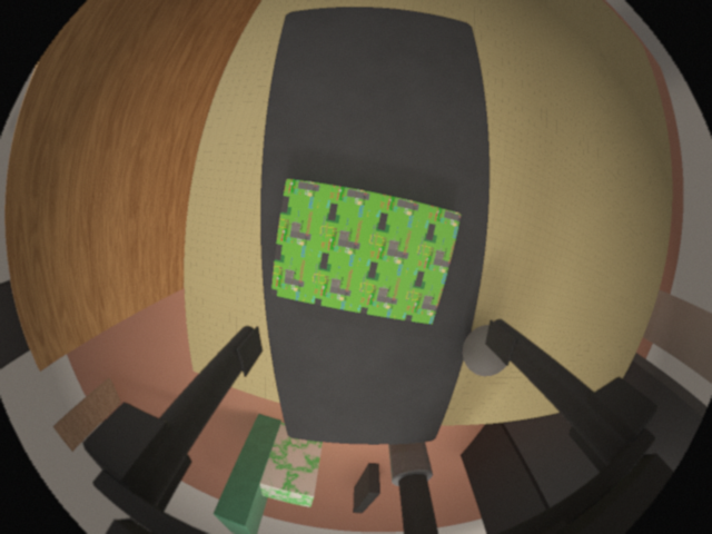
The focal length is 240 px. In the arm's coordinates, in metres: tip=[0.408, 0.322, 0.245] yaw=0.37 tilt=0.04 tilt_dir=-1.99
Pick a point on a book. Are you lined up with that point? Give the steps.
Book: at (363, 250)
Spot straight below the gripper: (368, 266)
Error right in the picture ≈ -0.006 m
Error up in the picture ≈ 0.016 m
Picture right, in the arm's axes = (cos(yaw), sin(yaw)) = (cos(0.37), sin(0.37)) = (0.932, 0.362)
Picture up, in the arm's axes = (-sin(yaw), cos(yaw)) = (-0.362, 0.932)
Move = error right * picture right + error up * picture up = -0.006 * (0.932, 0.362) + 0.016 * (-0.362, 0.932) = (-0.011, 0.013) m
Target = tip + move = (0.408, 0.322) + (-0.011, 0.013) = (0.397, 0.335) m
Distance to move = sqrt((-0.011)^2 + 0.013^2) = 0.017 m
Lined up (within 0.02 m)? 0.017 < 0.02, so yes
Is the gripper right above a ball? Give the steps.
Ball: at (481, 354)
Spot straight below the gripper: (368, 266)
Error right in the picture ≈ 0.128 m
Error up in the picture ≈ -0.096 m
Picture right, in the arm's axes = (cos(yaw), sin(yaw)) = (cos(0.37), sin(0.37)) = (0.932, 0.362)
Picture up, in the arm's axes = (-sin(yaw), cos(yaw)) = (-0.362, 0.932)
Move = error right * picture right + error up * picture up = 0.128 * (0.932, 0.362) + (-0.096) * (-0.362, 0.932) = (0.154, -0.043) m
Target = tip + move = (0.408, 0.322) + (0.154, -0.043) = (0.562, 0.279) m
Distance to move = sqrt(0.154^2 + (-0.043)^2) = 0.160 m
Lined up (within 0.02 m)? 0.160 >= 0.02, so no
